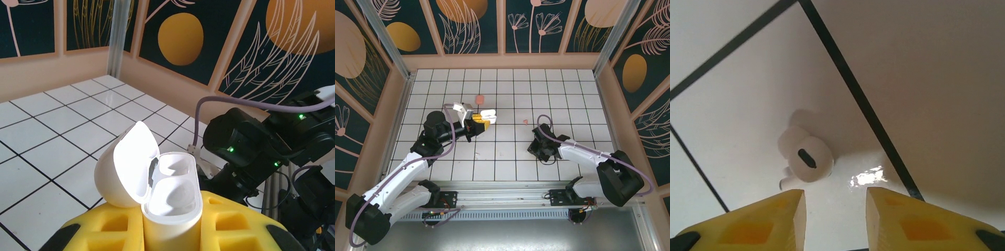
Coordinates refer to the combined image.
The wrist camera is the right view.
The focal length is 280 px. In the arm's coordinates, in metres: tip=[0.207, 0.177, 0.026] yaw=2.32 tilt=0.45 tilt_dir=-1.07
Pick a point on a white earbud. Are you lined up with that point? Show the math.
White earbud: pixel (806, 157)
Going straight down, the gripper lands at: (852, 177)
Gap right in the image ≈ -0.014 m
Gap up in the image ≈ 0.012 m
Image right, in the arm's axes = (cos(yaw), sin(yaw)) = (cos(2.32), sin(2.32)) = (-0.681, 0.732)
Image up, in the arm's axes = (-sin(yaw), cos(yaw)) = (-0.732, -0.681)
Move = gap right × image right + gap up × image up = -0.014 × (-0.681, 0.732) + 0.012 × (-0.732, -0.681) = (0.001, -0.018) m
Target = tip + move = (0.207, 0.177) + (0.001, -0.018) = (0.208, 0.159) m
Distance to move = √(0.001² + (-0.018)²) = 0.018 m
Lined up (within 0.02 m)? 0.018 < 0.02, so yes
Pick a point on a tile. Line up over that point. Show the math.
Tile: pixel (936, 60)
Going straight down, the gripper lands at: (852, 177)
Gap right in the image ≈ 0.025 m
Gap up in the image ≈ 0.046 m
Image right, in the arm's axes = (cos(yaw), sin(yaw)) = (cos(2.32), sin(2.32)) = (-0.681, 0.732)
Image up, in the arm's axes = (-sin(yaw), cos(yaw)) = (-0.732, -0.681)
Move = gap right × image right + gap up × image up = 0.025 × (-0.681, 0.732) + 0.046 × (-0.732, -0.681) = (-0.051, -0.013) m
Target = tip + move = (0.207, 0.177) + (-0.051, -0.013) = (0.156, 0.164) m
Distance to move = √((-0.051)² + (-0.013)²) = 0.053 m
Lined up to begin with (within 0.02 m)? 0.053 ≥ 0.02, so no
